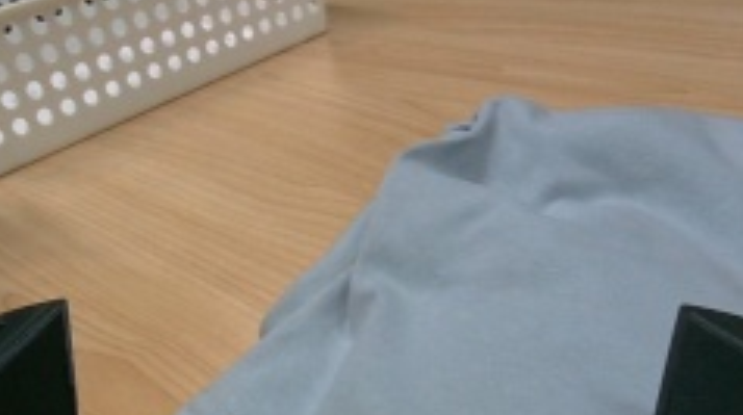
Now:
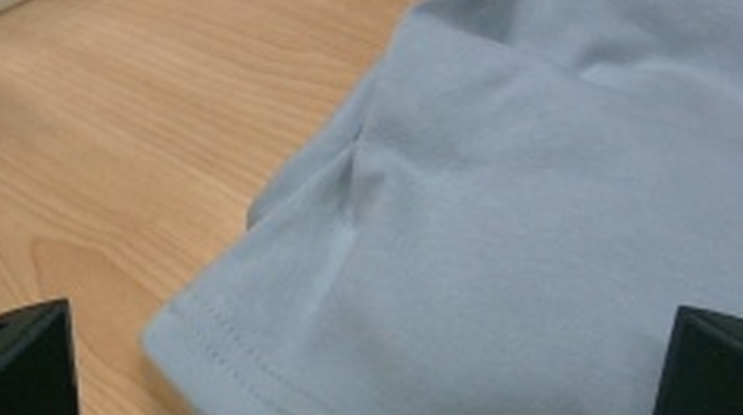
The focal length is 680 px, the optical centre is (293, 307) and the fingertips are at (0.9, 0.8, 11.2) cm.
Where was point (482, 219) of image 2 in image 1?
[456, 330]
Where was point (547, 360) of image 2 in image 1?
out of view
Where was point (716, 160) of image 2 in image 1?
[655, 274]
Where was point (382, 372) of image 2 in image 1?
out of view
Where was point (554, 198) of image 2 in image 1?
[516, 308]
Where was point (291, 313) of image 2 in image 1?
[295, 411]
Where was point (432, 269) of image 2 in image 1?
[414, 372]
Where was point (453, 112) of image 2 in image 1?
[434, 240]
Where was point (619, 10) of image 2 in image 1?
[576, 156]
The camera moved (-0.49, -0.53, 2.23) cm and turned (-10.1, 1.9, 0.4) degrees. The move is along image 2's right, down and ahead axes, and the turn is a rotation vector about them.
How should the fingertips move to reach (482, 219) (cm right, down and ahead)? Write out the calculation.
Same point in image 1: (456, 330)
Lens distortion: small
Corrected for the turn = (456, 330) rotated by (10.1, -1.9, -0.4) degrees = (433, 209)
Disparity in x = 433 − 482 = -49 px
Pixels from centre = 433 − 293 = 140 px
Depth = (focal length × move right − pixels from centre × move ahead) / disparity = (680 × (-0.49) − 140 × 2.23) / (-49) = (-333.2 − 312.2) / (-49) = -645.4 / (-49) = 13.2 cm
Right of the camera = (x − centre x) × depth / focal length = (482 − 293) × 13.2 / 680 = 3.7 cm
Down from the camera = (y − centre y) × depth / focal length = (219 − 307) × 13.2 / 680 = -1.7 cm
From the fingertips = (right, down, depth) − fingertips = (3.7, -1.7, 13.2) − (0.9, 0.8, 11.2) = (2.8, -2.5, 2.0) cm
Between the fingers? no
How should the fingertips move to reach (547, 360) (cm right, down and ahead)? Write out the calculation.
Same point in image 1: out of view, so can't triangulate
Depth by eye ≈ 11.6 cm
Right of the camera = (x − centre x) × depth / focal length = (547 − 293) × 11.6 / 680 = 4.3 cm
Down from the camera = (y − centre y) × depth / focal length = (360 − 307) × 11.6 / 680 = 0.9 cm
From the fingertips = (right, down, depth) − fingertips = (4.3, 0.9, 11.6) − (0.9, 0.8, 11.2) = (3.4, 0.1, 0.4) cm
Between the fingers? maybe
